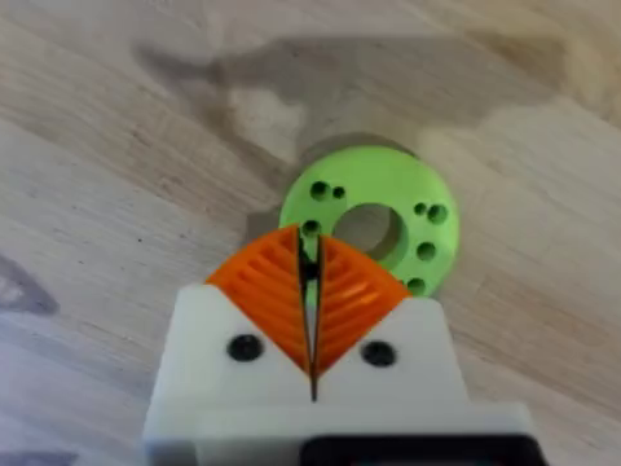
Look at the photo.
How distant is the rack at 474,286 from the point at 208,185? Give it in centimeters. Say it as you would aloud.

Not in view.

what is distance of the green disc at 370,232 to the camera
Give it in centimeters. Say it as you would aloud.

Twenty-five centimetres.

